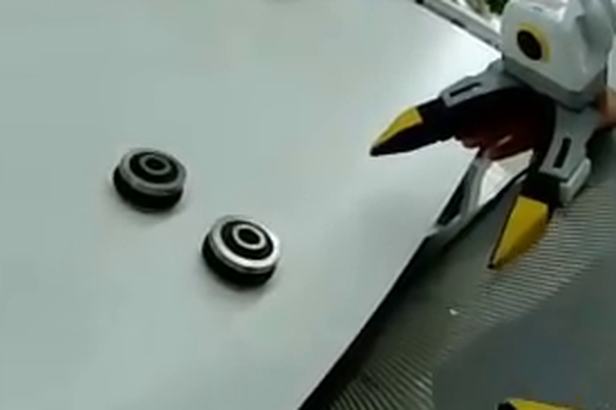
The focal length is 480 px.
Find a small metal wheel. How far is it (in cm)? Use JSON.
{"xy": [240, 247], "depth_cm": 26.0}
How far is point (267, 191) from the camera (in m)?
0.34
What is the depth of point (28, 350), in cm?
18.6
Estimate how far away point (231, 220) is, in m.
0.28
